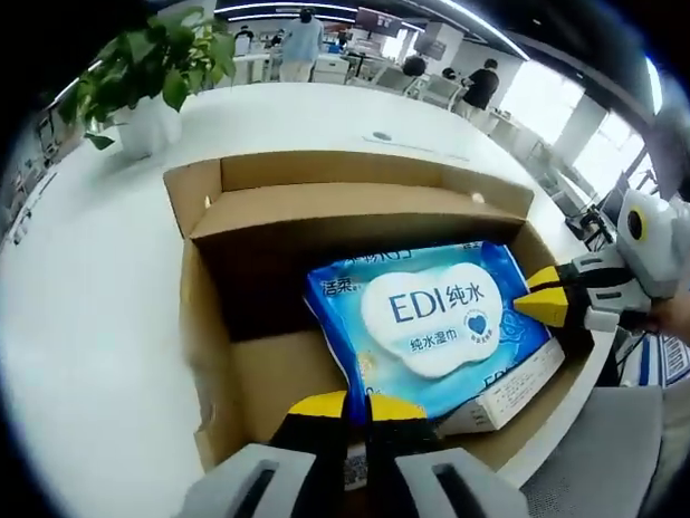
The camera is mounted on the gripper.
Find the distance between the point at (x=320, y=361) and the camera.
161 millimetres.
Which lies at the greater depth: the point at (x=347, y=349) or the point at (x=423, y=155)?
The point at (x=423, y=155).
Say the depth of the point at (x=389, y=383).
118 millimetres.
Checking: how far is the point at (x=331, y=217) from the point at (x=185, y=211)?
83 millimetres.
